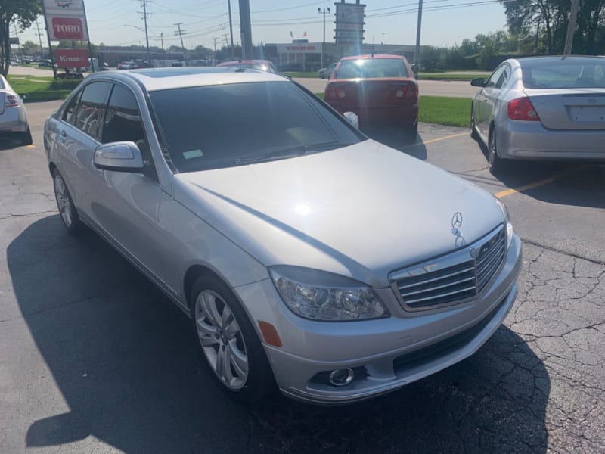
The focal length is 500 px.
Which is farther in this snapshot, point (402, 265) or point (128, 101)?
point (128, 101)

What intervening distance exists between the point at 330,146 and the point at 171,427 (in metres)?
2.24

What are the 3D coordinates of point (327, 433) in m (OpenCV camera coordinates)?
(0.13, 1.06, 2.57)

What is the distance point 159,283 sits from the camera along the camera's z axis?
336 centimetres

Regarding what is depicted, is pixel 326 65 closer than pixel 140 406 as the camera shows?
No

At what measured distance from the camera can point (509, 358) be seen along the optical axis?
10.1ft

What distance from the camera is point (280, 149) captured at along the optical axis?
142 inches

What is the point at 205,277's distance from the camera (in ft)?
8.82

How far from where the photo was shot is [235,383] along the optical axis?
2.69 metres

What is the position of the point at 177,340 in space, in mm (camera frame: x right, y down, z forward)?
(-852, 775, 3404)

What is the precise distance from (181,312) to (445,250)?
216 centimetres

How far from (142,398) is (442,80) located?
3689 centimetres

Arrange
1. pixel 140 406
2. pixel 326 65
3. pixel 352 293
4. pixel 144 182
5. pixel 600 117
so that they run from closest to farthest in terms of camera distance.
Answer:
pixel 352 293 < pixel 140 406 < pixel 144 182 < pixel 600 117 < pixel 326 65

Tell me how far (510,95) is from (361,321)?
5314 mm

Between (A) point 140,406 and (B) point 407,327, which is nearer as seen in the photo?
(B) point 407,327

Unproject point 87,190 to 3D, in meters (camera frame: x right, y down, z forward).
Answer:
(-1.88, -0.32, 4.37)

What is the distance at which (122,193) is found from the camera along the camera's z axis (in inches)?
142

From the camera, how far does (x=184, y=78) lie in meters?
3.94

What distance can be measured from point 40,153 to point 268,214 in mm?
8834

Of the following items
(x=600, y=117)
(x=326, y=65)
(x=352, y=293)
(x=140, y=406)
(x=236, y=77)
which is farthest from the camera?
(x=326, y=65)

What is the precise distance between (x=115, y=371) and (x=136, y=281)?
133 cm

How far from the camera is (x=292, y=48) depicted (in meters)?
78.1

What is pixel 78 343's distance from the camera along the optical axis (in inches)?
134
